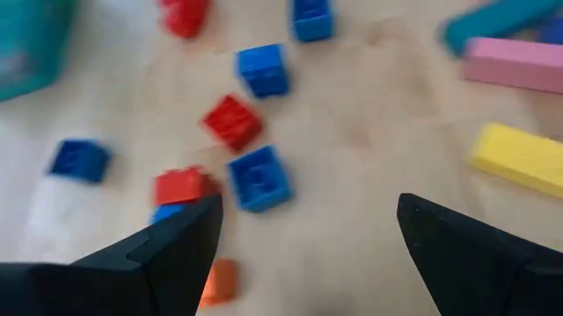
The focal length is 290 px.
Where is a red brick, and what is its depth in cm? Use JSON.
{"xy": [183, 185], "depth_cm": 17.5}
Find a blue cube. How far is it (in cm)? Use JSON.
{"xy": [259, 178], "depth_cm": 17.8}
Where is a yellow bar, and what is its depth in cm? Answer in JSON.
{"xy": [520, 158], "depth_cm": 15.0}
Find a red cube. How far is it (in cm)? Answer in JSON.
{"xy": [230, 122], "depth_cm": 19.8}
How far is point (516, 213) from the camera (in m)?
0.15
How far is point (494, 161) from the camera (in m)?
0.15
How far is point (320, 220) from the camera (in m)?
0.18
